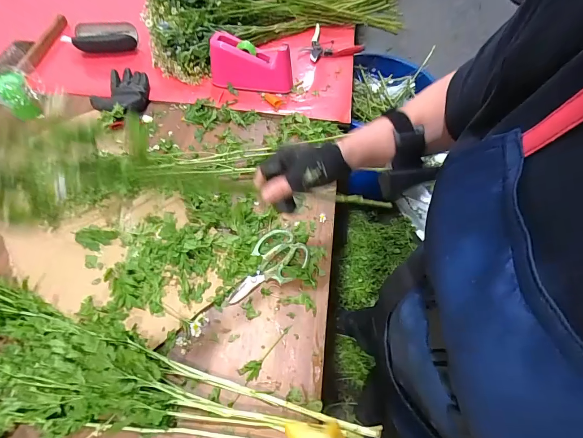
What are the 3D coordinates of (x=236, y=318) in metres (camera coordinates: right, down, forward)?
(-0.089, 0.160, 0.519)

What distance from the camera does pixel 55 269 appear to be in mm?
537

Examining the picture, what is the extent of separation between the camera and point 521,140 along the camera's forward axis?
198 millimetres

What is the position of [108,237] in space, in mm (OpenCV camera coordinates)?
(-329, 33, 580)

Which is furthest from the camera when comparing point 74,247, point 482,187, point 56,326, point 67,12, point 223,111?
point 67,12

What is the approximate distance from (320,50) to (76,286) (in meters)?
0.869

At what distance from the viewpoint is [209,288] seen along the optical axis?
534mm

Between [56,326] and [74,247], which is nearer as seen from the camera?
[56,326]

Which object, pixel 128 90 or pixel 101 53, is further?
pixel 101 53

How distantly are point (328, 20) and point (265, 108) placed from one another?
0.487 m

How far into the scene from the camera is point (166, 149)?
28.17 inches

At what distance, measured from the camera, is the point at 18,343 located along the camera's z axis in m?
0.482

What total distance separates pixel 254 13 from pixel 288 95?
348mm

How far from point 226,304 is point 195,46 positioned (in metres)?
0.669

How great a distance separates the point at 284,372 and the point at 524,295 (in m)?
0.388

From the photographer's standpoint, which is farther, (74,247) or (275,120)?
(275,120)

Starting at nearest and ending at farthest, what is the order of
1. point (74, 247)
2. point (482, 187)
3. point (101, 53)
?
point (482, 187) < point (74, 247) < point (101, 53)

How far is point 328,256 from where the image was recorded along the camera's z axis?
59.2 cm

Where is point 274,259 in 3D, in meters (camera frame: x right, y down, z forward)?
(-0.030, 0.072, 0.577)

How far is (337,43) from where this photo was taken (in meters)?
1.013

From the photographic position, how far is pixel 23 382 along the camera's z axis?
42.7cm

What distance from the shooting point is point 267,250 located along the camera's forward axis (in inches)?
23.08

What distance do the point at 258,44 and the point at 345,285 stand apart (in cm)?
94.5
